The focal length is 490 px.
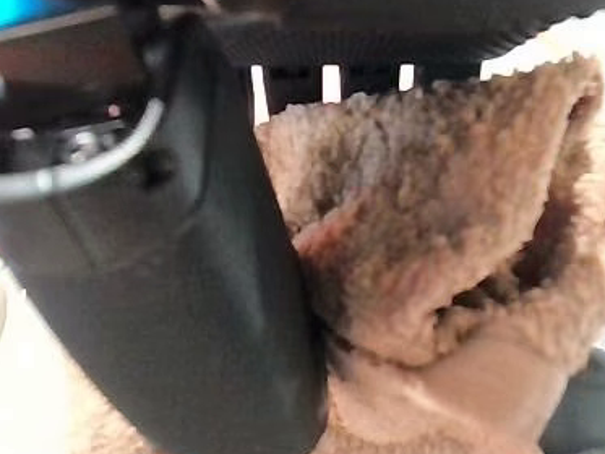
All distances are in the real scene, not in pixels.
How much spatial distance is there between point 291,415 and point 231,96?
0.150ft

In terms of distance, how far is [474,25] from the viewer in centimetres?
5.9

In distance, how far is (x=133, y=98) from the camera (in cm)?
5.6

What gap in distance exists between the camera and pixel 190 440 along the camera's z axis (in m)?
0.07

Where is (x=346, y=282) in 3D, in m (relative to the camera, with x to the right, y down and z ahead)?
(0.006, 0.008, 0.073)

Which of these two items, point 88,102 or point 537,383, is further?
point 537,383

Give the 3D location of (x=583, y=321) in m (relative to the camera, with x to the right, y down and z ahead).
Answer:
(0.047, 0.016, 0.081)

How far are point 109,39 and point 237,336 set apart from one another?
0.131 feet

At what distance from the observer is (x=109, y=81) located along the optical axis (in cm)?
5.5

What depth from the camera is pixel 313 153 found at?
9.3 centimetres

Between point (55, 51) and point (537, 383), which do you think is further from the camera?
point (537, 383)

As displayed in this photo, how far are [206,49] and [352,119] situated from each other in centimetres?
3.3

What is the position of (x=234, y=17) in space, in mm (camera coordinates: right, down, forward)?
(-9, -26, 60)

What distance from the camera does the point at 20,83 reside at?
5.5 cm

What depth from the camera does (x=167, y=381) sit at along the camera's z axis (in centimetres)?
7.0

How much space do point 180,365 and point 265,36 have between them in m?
0.05

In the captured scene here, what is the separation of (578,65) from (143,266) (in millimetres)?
68

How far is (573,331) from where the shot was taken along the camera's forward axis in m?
0.08

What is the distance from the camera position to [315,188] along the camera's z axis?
0.09m

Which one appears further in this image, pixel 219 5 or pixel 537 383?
pixel 537 383

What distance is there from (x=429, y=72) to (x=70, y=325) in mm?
65
